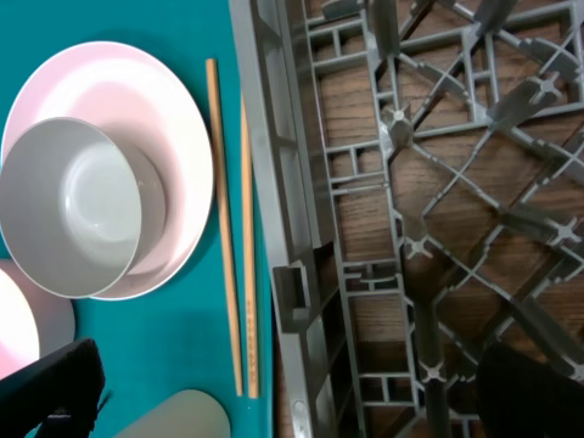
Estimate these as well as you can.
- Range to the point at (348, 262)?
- About 10.1 in
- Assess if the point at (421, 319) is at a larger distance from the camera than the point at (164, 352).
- No
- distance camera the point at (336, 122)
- About 10.0 in
